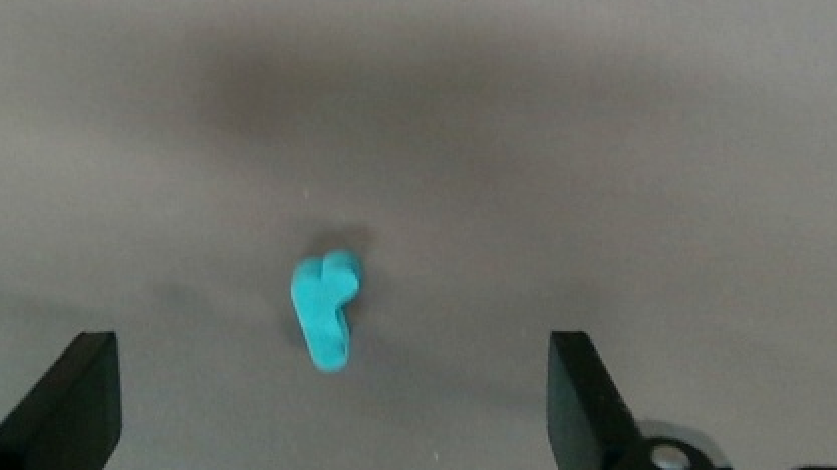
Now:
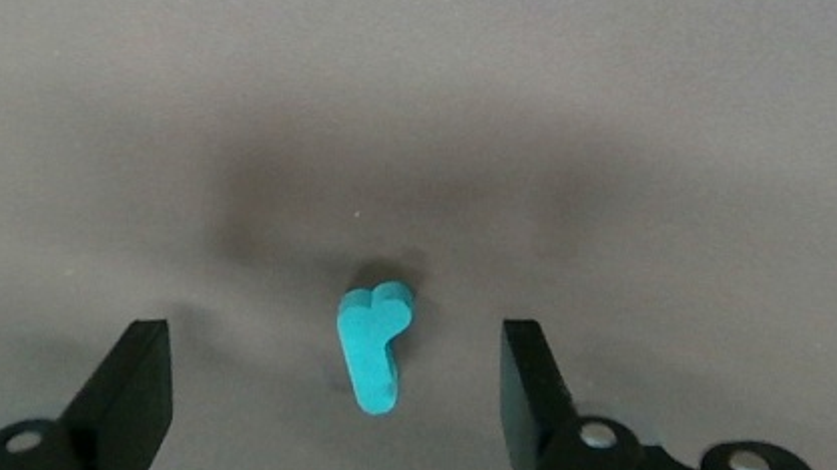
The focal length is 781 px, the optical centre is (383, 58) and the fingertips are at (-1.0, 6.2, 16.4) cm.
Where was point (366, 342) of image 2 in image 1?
[318, 309]
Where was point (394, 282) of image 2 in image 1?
[343, 249]
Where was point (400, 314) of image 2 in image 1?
[349, 283]
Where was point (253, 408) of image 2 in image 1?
[213, 362]
